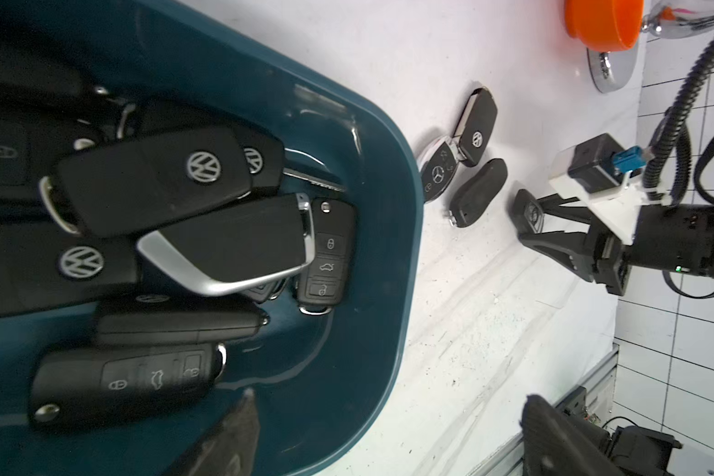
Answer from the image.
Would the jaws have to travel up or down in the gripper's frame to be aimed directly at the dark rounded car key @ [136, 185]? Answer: Up
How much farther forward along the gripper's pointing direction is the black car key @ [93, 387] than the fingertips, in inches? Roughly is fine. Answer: 1 in
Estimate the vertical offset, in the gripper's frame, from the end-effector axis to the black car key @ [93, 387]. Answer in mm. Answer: Down: 25 mm
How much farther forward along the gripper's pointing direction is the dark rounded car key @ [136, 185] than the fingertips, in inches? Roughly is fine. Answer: 2 in
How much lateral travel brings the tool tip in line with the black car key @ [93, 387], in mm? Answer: Left: 124 mm
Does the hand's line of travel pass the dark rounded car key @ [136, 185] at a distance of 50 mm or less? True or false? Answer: False
